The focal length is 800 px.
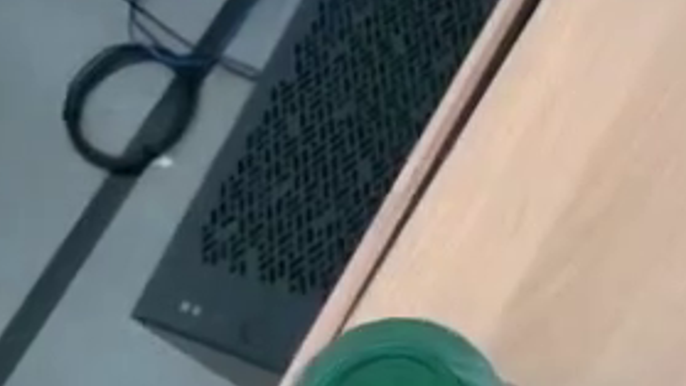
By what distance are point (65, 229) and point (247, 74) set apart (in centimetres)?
45.3

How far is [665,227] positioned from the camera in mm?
255

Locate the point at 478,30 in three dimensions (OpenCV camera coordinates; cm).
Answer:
(12.5, -14.6, 74.2)

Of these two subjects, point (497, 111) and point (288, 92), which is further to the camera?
point (288, 92)

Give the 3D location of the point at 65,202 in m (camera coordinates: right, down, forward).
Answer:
(-0.527, 0.024, 1.595)

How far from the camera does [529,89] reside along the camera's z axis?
0.980 feet

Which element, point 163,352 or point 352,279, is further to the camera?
point 163,352

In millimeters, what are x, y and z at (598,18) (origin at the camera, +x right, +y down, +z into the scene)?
(98, -66, 304)

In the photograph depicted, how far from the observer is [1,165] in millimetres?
1692

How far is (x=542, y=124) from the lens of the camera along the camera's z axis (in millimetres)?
290

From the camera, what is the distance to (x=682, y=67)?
0.928ft

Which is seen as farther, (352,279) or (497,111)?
(352,279)

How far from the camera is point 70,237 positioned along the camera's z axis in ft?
5.088

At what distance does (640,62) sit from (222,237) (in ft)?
1.597

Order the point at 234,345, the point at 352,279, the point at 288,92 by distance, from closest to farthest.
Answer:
the point at 352,279 → the point at 234,345 → the point at 288,92

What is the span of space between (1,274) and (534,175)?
4.828ft

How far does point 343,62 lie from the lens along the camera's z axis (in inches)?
30.46

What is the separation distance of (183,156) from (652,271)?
1.372 metres

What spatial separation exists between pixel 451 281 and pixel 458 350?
0.126 metres

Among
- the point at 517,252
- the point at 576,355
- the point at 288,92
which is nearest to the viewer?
the point at 576,355

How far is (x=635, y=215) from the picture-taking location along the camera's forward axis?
0.855 feet

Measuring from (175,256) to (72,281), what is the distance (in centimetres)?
85.8

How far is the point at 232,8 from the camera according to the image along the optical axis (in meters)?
1.702
